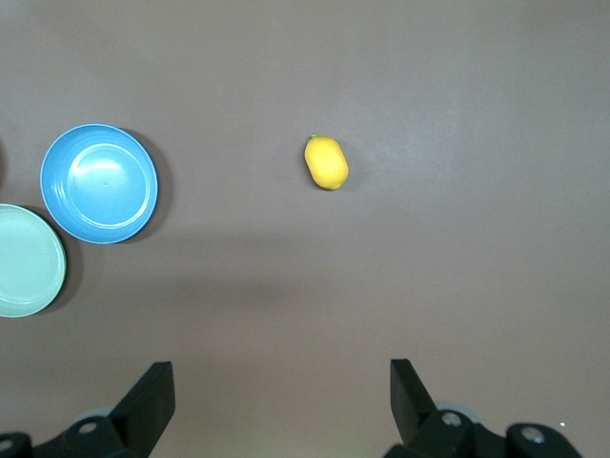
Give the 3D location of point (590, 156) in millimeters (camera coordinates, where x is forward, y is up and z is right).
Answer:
(594, 120, 460)

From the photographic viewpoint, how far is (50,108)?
62.3 cm

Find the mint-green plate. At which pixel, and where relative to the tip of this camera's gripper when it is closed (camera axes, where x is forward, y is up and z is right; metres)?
(28, 260), offset (0.487, 0.005, -0.487)

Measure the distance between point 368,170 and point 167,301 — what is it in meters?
0.421

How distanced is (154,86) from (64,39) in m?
0.168

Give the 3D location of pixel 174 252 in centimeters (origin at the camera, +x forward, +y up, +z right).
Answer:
(64.7, -3.8, -23.3)

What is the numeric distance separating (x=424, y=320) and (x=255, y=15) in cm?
58.0

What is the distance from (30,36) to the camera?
2.000 feet

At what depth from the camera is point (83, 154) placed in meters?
0.624

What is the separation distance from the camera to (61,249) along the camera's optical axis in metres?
0.635

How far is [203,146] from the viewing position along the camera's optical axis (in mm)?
621

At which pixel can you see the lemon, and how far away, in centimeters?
[326,162], 56.7 centimeters

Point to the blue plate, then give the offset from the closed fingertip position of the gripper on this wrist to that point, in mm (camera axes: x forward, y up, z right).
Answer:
(100, 184), offset (466, 139, -345)

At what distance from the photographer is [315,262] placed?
638 millimetres

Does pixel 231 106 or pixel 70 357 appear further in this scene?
pixel 70 357

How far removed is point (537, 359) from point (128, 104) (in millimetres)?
830

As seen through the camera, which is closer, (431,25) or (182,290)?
(431,25)

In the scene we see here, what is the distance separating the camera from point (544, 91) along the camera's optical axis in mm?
584

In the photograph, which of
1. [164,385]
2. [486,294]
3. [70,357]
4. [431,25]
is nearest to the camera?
[164,385]

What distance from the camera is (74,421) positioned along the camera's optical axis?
69.8cm
